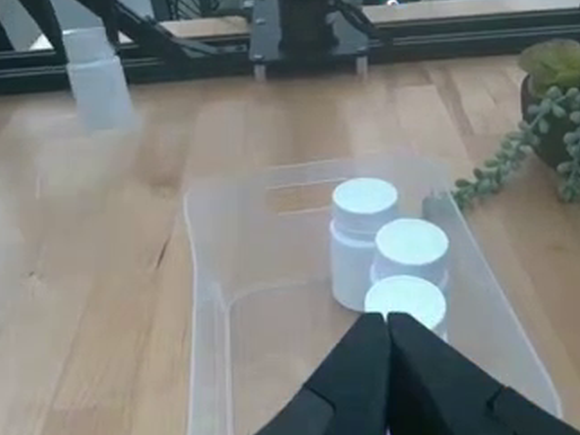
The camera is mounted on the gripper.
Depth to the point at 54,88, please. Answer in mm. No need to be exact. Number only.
640
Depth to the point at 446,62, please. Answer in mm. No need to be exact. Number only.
626
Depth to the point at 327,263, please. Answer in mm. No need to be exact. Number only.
366
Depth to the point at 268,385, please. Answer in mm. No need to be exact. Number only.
304
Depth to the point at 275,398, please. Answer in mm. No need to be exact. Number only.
297
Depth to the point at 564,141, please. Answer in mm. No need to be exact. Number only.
387
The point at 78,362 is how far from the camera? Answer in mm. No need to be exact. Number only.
332
